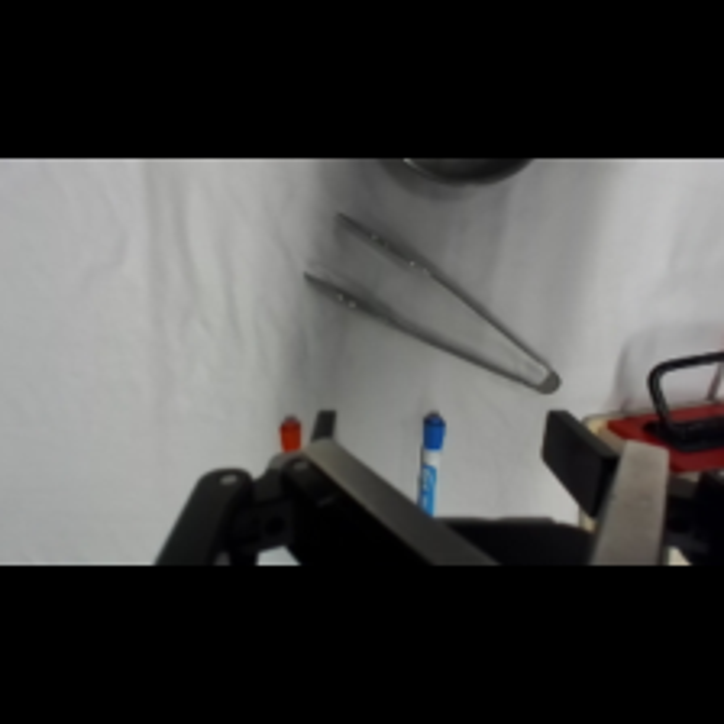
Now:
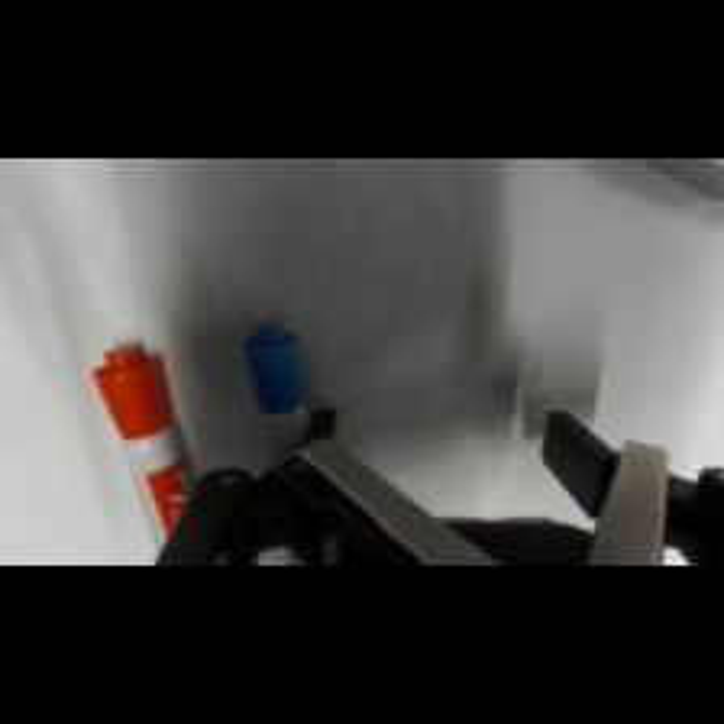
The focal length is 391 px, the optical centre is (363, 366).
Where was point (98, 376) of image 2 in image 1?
[283, 431]
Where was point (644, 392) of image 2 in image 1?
[501, 460]
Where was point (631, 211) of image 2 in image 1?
[490, 388]
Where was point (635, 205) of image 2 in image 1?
[491, 386]
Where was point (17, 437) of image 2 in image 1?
[245, 448]
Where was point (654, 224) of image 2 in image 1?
[500, 393]
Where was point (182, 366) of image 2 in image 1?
[309, 429]
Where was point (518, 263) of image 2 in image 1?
[443, 403]
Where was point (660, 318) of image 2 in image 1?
[506, 429]
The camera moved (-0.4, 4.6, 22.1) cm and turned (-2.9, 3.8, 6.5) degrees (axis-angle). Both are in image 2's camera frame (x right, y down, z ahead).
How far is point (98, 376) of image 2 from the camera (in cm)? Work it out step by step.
Same point in image 1: (283, 431)
Lens distortion: small
Without the rotation = (283, 431) rotated by (2.9, -3.8, -6.5) degrees = (263, 422)
Parallax in x = 263 - 98 = 165 px
Pixels from centre = 263 - 363 = -100 px
Depth = (focal length * move right - pixels from centre * move ahead) / parallax = (391 * (-0.4) - (-100) * 22.1) / 165 = (-156.4 - (-2210)) / 165 = 2053.6 / 165 = 12.4 cm
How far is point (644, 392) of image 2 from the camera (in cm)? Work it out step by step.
Same point in image 1: (501, 460)
Lens distortion: small
Without the rotation = (501, 460) rotated by (2.9, -3.8, -6.5) degrees = (480, 423)
Parallax in x = 480 - 644 = -164 px
Pixels from centre = 480 - 363 = 117 px
Depth = (focal length * move right - pixels from centre * move ahead) / parallax = (391 * (-0.4) - 117 * 22.1) / (-164) = (-156.4 - 2585.7) / (-164) = -2742.1 / (-164) = 16.7 cm
